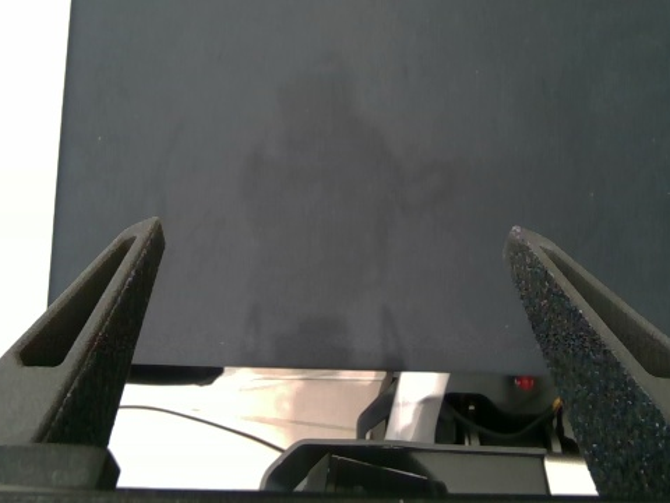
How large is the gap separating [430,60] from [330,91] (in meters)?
0.088

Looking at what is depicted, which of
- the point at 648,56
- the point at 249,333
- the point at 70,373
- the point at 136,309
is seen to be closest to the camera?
the point at 70,373

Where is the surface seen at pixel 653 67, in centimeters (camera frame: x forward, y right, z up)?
(38.9, 25.9, 15.0)

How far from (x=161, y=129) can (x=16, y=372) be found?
1.130ft

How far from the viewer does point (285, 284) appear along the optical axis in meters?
0.369

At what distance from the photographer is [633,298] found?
14.66 inches

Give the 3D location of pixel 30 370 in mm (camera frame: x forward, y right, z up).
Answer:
(70, -50, -20)

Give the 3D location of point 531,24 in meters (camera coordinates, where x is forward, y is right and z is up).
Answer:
(0.391, 0.163, 0.190)

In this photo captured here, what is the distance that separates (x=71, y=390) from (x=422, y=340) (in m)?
0.321

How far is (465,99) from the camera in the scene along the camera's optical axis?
38.5 centimetres

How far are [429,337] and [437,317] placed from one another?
0.66 inches

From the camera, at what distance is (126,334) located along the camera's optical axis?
0.308 feet

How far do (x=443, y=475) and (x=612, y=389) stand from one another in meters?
0.330

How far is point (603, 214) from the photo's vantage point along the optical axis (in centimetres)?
37.8

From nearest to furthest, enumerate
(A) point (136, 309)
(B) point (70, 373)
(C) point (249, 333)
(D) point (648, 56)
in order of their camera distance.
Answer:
(B) point (70, 373), (A) point (136, 309), (C) point (249, 333), (D) point (648, 56)

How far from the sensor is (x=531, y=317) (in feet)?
0.388

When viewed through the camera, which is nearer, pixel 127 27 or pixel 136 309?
pixel 136 309

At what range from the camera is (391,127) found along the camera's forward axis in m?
0.381

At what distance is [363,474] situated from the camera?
24.0 centimetres

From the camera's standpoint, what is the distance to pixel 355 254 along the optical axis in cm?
37.2

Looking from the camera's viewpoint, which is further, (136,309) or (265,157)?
(265,157)

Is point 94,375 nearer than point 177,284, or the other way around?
point 94,375

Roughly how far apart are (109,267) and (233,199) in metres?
0.282
